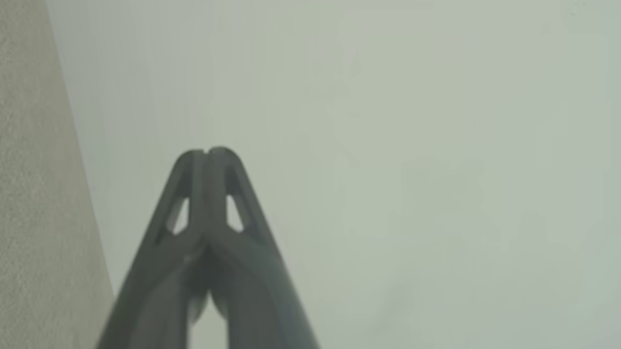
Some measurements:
The distance between the lens and the surface at (341, 301) is 39.5 inches.
Depth-wise, of the surface at (530, 14) and the surface at (37, 21), the nearer is the surface at (37, 21).
The depth of the surface at (20, 174) is 11.6 inches.
From the camera's viewpoint, the farther of the surface at (83, 8) and the surface at (465, 46) is the surface at (465, 46).
